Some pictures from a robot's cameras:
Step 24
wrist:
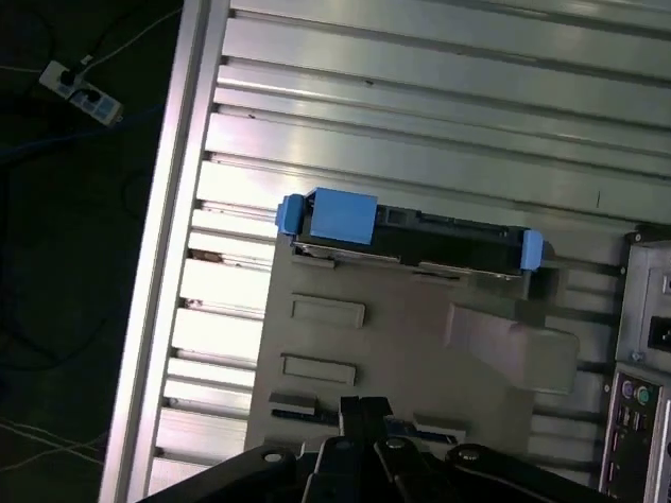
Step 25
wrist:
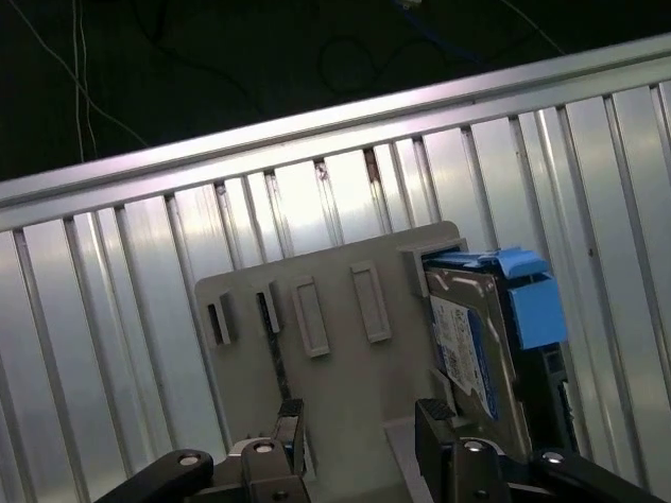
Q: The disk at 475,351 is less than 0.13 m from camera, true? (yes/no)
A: No.
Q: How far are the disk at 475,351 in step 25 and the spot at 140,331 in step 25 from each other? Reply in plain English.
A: About 0.248 m, straight-line.
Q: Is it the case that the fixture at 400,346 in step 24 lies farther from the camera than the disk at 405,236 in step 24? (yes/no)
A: Yes.
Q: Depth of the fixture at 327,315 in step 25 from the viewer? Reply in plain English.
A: About 0.321 m from the camera.
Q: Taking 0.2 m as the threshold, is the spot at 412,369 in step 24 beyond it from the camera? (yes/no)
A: Yes.
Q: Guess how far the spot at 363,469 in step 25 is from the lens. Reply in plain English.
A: Estimated at 0.324 m.
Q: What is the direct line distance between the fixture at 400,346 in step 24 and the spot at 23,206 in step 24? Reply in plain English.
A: It comes to 1.211 m.
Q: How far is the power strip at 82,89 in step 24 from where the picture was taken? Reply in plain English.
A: Around 1.125 m.
